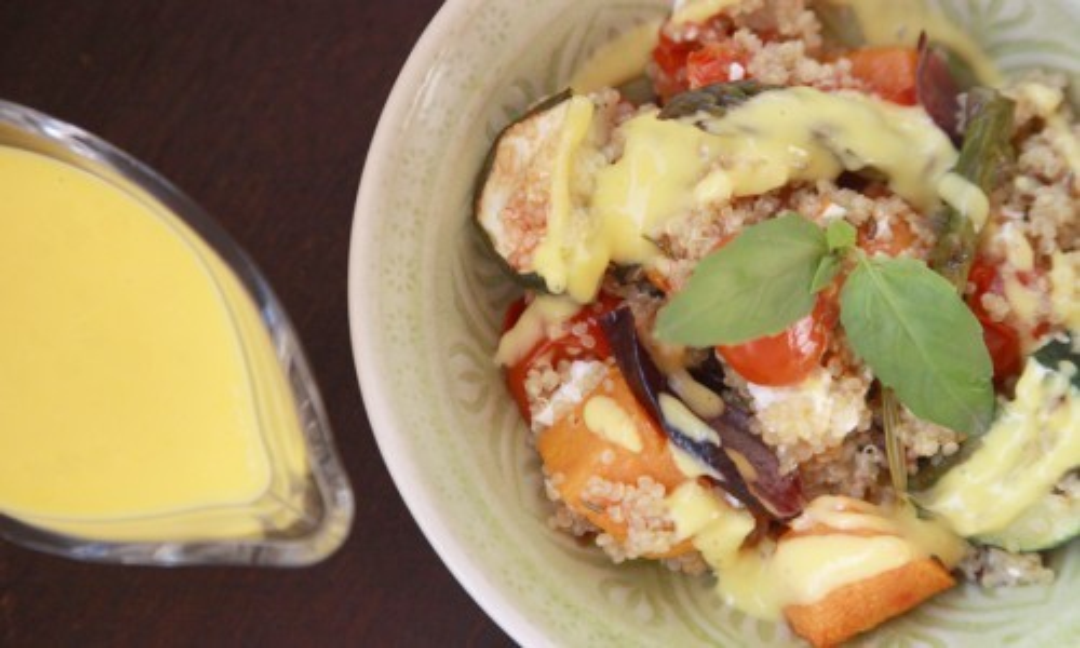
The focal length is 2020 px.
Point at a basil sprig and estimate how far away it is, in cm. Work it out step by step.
Location: (869, 314)
Endpoints: (700, 266), (990, 366)
Size in pixels = √((990 − 700)² + (366 − 266)²) = 307 px
Actual size ≈ 6.0 cm
Depth = focal length × actual size / size in pixels = 2020 × 6.0 / 307 = 39.5 cm
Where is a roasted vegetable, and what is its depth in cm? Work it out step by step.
Location: (729, 426)
Endpoints: (601, 322), (793, 515)
Size in pixels = √((793 − 601)² + (515 − 322)²) = 272 px
Actual size ≈ 5.6 cm
Depth = focal length × actual size / size in pixels = 2020 × 5.6 / 272 = 41.6 cm
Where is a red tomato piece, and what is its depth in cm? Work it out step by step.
Location: (785, 348)
Endpoints: (737, 372), (834, 322)
Size in pixels = √((834 − 737)² + (372 − 322)²) = 109 px
Actual size ≈ 2.2 cm
Depth = focal length × actual size / size in pixels = 2020 × 2.2 / 109 = 40.8 cm
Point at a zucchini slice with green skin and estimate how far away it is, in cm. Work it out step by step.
Location: (532, 186)
Endpoints: (513, 275), (556, 96)
Size in pixels = √((556 − 513)² + (275 − 96)²) = 184 px
Actual size ≈ 3.9 cm
Depth = focal length × actual size / size in pixels = 2020 × 3.9 / 184 = 42.8 cm
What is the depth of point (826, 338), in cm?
40.9
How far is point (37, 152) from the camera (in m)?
0.467
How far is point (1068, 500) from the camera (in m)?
0.409
